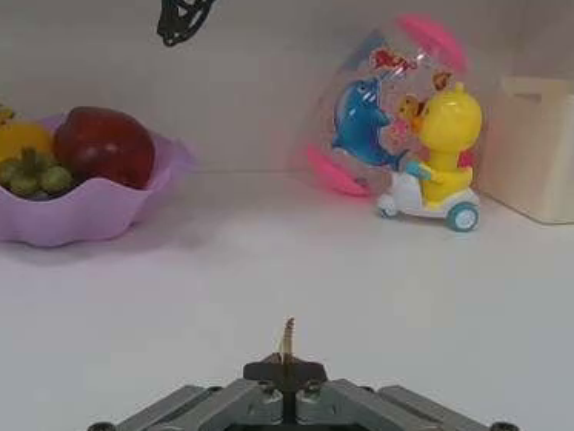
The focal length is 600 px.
Q1. How long would the pink toy ball at (359, 140) be if I held it up to a ruler? A rough figure will do.
A1. My estimate is 18 cm.

Q2. Which has the larger depth value, the purple fruit bowl at (99, 210) or the pink toy ball at (359, 140)?
A2. The farther one is the pink toy ball.

